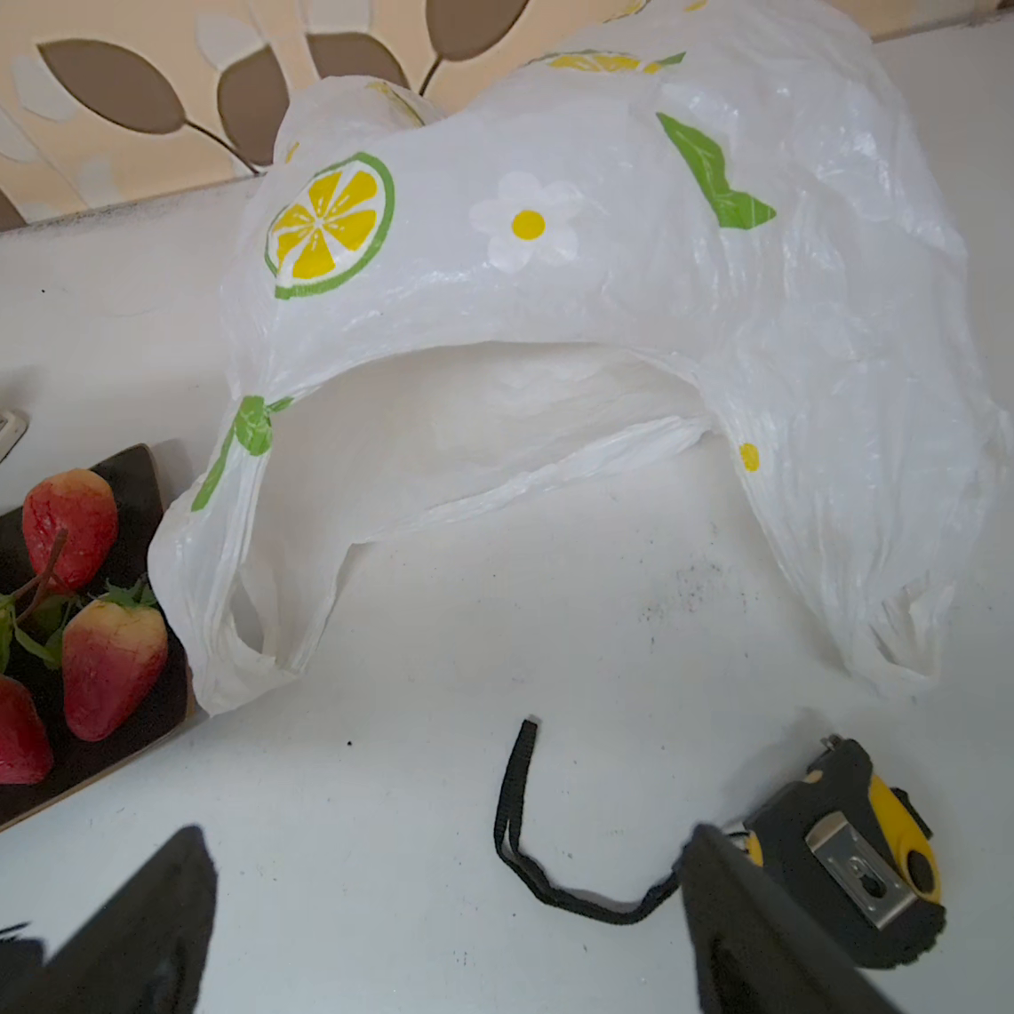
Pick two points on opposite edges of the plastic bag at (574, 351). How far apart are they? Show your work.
True span: about 29.6 cm
Edge pixels: (233, 361), (969, 340)
Span in pixels = sqrt((969 - 233)^2 + (361 - 340)^2) = 736 px
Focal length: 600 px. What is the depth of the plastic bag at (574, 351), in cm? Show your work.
Distance from the camera = focal length * true span / span in pixels = 600 * 29.6 / 736 = 24.1 cm
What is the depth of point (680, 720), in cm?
28.8
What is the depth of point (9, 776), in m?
0.31
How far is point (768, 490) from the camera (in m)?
0.25
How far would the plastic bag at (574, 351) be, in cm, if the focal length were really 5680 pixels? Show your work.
Distance from the camera = focal length * true span / span in pixels = 5680 * 29.6 / 736 = 228.4 cm
